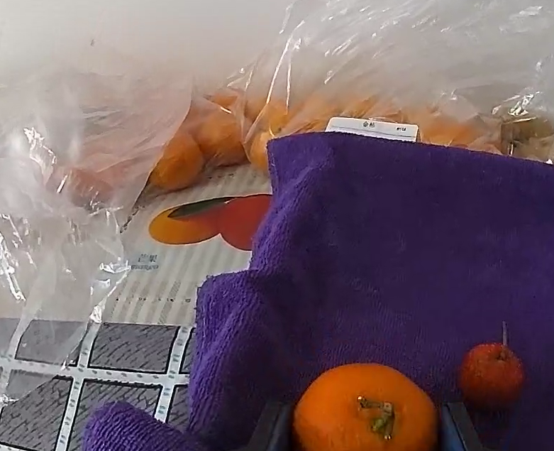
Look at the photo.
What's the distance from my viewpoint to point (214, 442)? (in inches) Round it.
4 inches
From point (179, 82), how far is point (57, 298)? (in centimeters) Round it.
17 centimeters
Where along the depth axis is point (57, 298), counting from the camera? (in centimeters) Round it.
19 centimeters
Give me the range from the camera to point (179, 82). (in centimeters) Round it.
29 centimeters
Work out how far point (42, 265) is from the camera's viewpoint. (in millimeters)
196 millimeters
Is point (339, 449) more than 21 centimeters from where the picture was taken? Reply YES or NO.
NO
